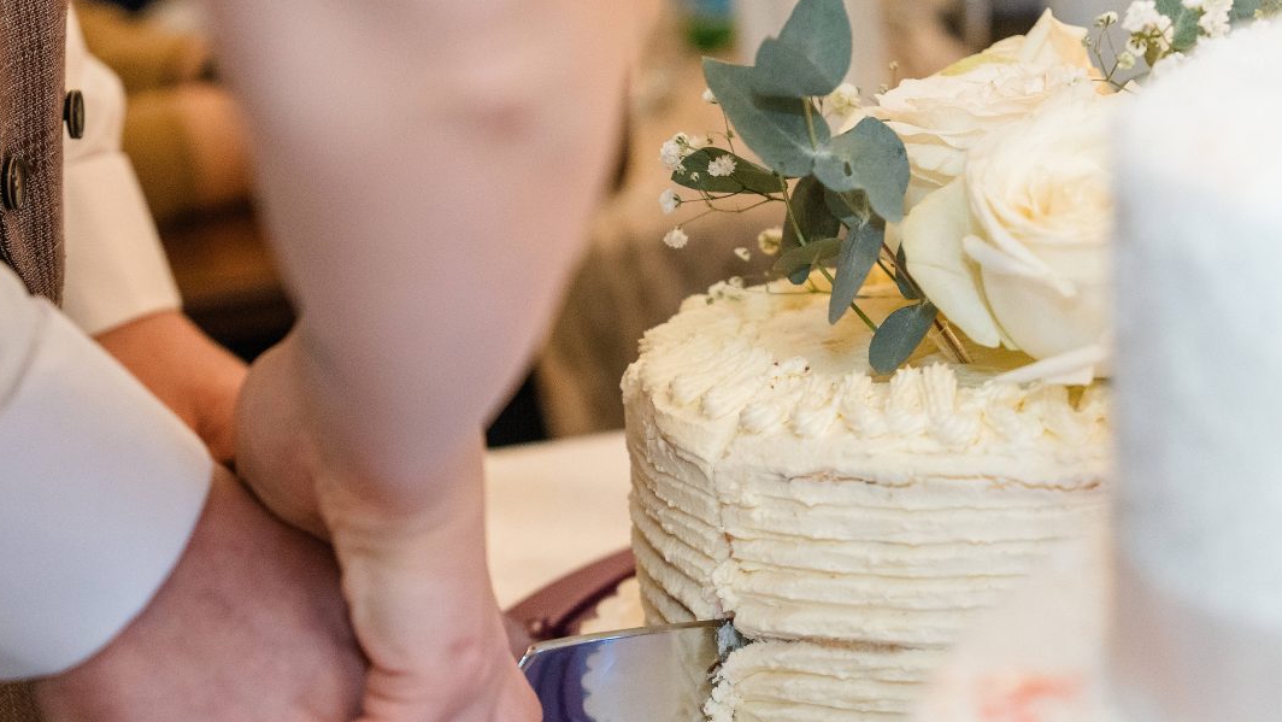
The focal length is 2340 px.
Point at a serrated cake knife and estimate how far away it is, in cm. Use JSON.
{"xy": [624, 705], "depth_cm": 69.9}
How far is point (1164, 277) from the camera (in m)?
0.45
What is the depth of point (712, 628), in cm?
70.7
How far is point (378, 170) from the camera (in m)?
0.51
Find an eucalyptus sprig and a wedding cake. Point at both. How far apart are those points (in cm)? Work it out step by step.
Eucalyptus sprig: pixel (816, 170), depth: about 69.0 cm
Wedding cake: pixel (839, 517), depth: about 67.8 cm
Difference in the image plane: about 10.2 cm
Depth difference = 69.0 - 67.8 = 1.2 cm
Straight-line distance = sqrt(difference in the image plane^2 + depth difference^2) = sqrt(10.2^2 + 1.2^2) = 10.3 cm
